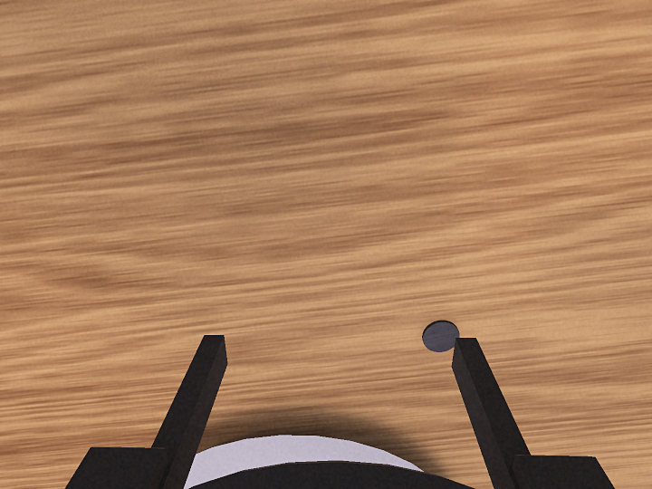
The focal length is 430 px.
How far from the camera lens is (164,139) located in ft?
0.60

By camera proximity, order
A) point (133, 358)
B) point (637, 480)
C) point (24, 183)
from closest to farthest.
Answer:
point (24, 183)
point (133, 358)
point (637, 480)

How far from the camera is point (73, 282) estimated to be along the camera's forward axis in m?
0.21

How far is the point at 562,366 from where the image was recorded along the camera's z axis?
235mm

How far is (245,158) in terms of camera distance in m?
0.19

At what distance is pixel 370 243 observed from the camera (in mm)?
205

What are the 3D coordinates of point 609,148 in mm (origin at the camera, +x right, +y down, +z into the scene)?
(123, -42, 188)

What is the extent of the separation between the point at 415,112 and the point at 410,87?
1.0 centimetres

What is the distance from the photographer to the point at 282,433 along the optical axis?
25.3cm

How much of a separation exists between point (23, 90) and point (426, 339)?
0.701 feet

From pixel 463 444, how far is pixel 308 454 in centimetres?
9.3

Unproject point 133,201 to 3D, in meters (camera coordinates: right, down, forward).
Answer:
(-0.087, -0.019, 0.195)

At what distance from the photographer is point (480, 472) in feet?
0.88

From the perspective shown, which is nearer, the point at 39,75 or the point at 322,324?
the point at 39,75

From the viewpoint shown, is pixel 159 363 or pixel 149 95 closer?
pixel 149 95

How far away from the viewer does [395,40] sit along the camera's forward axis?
0.17 meters

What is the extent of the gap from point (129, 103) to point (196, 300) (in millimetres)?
95

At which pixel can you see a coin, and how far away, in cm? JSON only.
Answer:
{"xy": [440, 336], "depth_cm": 22.4}
